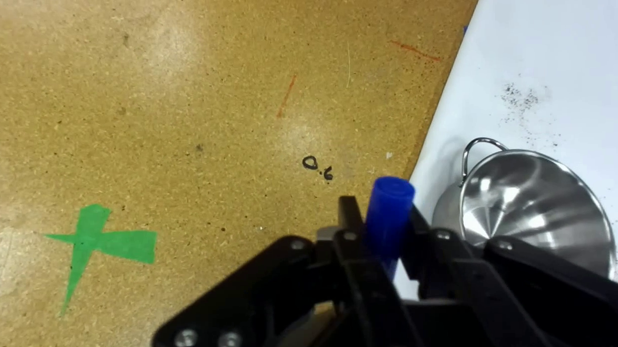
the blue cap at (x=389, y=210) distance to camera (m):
0.139
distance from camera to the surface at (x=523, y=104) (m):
0.363
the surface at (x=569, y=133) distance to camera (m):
0.361
